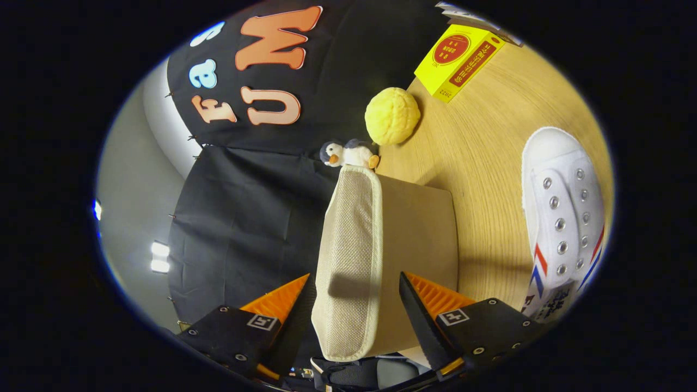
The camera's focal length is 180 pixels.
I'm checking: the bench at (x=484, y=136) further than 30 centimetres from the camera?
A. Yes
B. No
B. No
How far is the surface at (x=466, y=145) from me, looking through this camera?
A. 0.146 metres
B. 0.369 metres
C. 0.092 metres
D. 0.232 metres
D. 0.232 metres
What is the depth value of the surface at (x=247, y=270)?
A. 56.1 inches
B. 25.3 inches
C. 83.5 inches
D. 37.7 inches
D. 37.7 inches
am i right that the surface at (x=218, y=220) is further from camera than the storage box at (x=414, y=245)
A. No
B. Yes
B. Yes
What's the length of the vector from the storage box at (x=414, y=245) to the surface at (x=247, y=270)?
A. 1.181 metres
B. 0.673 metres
A. 1.181 metres
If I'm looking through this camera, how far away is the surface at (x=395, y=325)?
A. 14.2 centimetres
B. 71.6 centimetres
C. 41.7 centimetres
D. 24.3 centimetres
A. 14.2 centimetres
